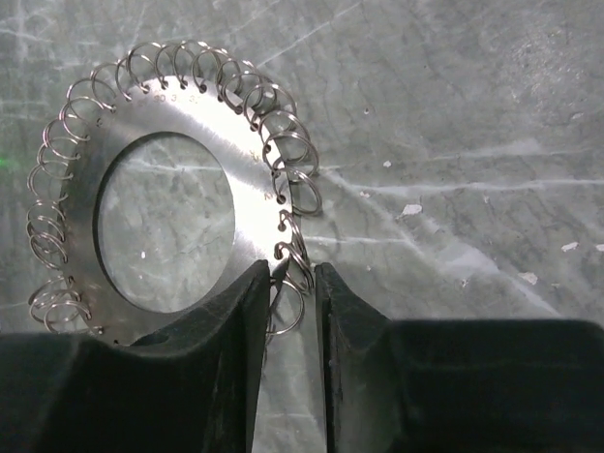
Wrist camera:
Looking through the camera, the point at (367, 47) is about 6 inches away.
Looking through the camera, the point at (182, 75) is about 7 inches away.
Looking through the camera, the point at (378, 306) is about 6 inches away.
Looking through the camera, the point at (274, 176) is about 6 inches away.
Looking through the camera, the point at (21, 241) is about 9 inches away.
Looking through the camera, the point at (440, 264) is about 5 inches away.
